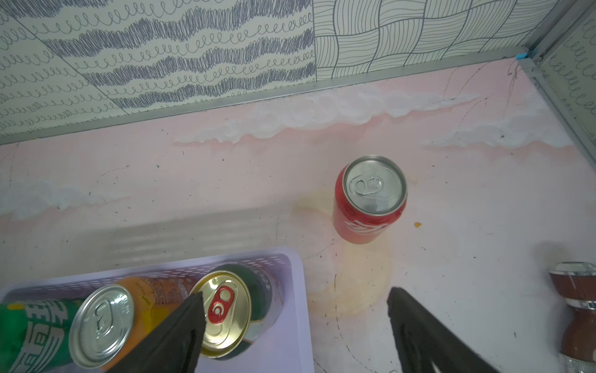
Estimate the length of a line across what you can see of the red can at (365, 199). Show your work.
Real size ≈ 5.9 cm
Opposite edges: (335, 197), (405, 202)
Size in pixels = √((405 - 335)² + (202 - 197)²) = 70 px
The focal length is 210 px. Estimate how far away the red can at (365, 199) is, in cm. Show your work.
Depth = focal length · real size / size in pixels = 210 · 5.9 / 70 = 17.7 cm
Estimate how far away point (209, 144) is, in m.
0.373
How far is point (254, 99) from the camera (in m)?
0.418
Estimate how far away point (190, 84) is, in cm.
40.2
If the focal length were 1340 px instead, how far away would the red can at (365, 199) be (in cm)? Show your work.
Depth = focal length · real size / size in pixels = 1340 · 5.9 / 70 = 112.9 cm
